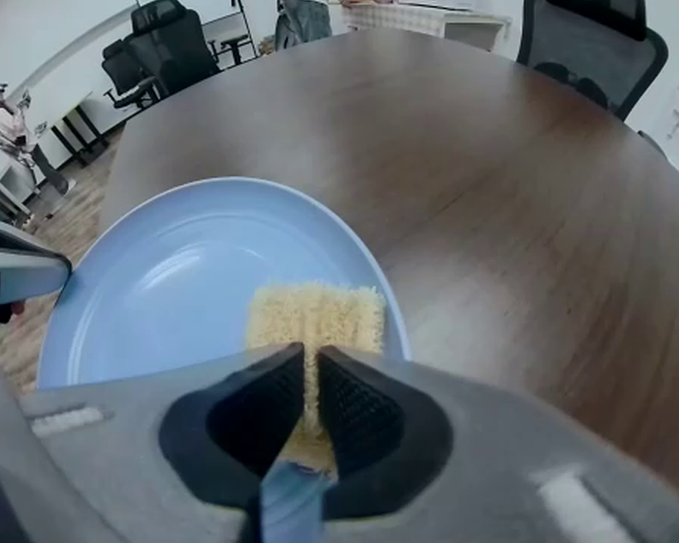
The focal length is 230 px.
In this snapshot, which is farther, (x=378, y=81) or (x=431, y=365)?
(x=378, y=81)

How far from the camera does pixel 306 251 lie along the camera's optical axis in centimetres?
14.5

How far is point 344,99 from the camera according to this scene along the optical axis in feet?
0.828

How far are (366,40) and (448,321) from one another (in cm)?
63.8

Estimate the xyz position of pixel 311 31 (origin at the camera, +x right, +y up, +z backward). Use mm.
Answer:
(-138, 1655, -1079)

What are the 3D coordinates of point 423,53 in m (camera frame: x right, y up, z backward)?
(0.186, 0.416, -0.329)

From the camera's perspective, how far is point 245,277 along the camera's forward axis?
148 millimetres

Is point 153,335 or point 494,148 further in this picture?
point 494,148

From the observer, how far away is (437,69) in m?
0.289

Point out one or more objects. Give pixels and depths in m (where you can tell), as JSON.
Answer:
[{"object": "yellow sponge", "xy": [318, 309], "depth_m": 0.121}, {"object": "dark wooden table", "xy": [501, 184], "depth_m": 0.174}, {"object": "office chair", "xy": [585, 17]}, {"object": "plate", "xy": [174, 282], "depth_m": 0.151}]

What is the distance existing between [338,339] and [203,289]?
10.1 cm

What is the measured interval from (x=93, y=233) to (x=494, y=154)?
7.973 ft

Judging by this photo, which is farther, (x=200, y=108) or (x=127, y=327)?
(x=200, y=108)

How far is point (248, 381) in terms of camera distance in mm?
73

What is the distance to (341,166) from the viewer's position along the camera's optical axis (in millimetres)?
195

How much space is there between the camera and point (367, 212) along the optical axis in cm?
17.1

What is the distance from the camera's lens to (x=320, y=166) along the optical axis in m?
0.196

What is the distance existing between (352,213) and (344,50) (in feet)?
1.512
